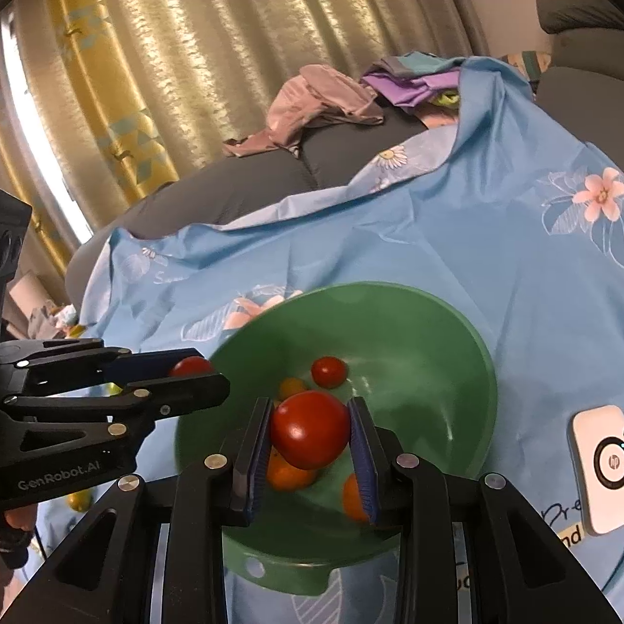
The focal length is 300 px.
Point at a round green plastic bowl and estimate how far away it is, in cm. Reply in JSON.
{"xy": [417, 360], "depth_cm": 22.0}
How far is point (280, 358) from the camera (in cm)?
26.2
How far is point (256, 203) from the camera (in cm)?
57.6
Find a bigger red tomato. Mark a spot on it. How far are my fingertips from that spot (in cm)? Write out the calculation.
Where the fingertips would meet: pixel (312, 411), depth ≈ 12.9 cm
Bigger red tomato: pixel (310, 423), depth ≈ 10.1 cm
Forward = object depth − fingertip depth = 10.1 − 12.9 = -2.8 cm
Right of the fingertips ≈ -0.1 cm
Down from the fingertips ≈ -0.3 cm
Distance = √(forward² + right² + down²) = √((-2.8)² + (-0.1)² + (-0.3)²) = 2.8 cm
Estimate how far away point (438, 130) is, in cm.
42.8
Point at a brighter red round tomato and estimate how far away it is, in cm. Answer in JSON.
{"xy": [193, 365], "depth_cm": 15.0}
